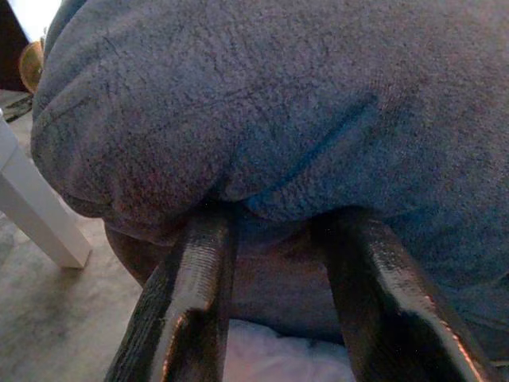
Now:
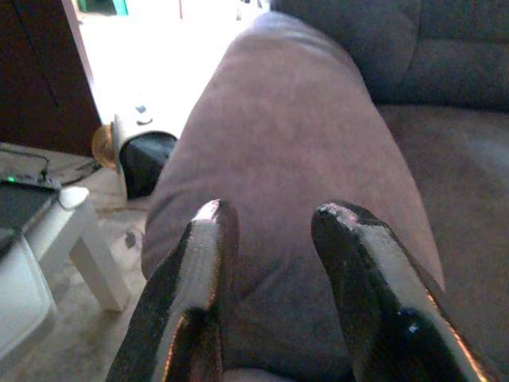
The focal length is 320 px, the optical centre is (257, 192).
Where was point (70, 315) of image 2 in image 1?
[19, 278]
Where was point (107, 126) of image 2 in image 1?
[37, 44]
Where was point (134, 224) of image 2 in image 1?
hidden
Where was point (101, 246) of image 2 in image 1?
[39, 188]
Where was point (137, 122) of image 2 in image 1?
hidden
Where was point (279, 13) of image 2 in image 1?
out of view
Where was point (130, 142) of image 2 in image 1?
hidden
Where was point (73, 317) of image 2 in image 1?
[23, 279]
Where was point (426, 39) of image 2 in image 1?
out of view
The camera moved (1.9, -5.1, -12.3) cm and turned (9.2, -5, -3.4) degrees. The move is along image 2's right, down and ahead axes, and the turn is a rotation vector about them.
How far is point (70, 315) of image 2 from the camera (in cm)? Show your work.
Same point in image 1: (19, 278)
Lens distortion: small
With the camera's turn undone = (19, 278) rotated by (-9.2, 5, 3.4) degrees = (43, 315)
Disparity in x = 43 - 70 = -27 px
Pixels from centre = 43 - 257 = -214 px
Depth = (focal length * move right - pixels from centre * move ahead) / disparity = (320 * 1.9 - (-214) * (-12.3)) / (-27) = (608 - 2632.2) / (-27) = -2024.2 / (-27) = 75.0 cm
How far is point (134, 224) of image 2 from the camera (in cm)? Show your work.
Same point in image 1: hidden, so can't triangulate
Depth: about 92.7 cm
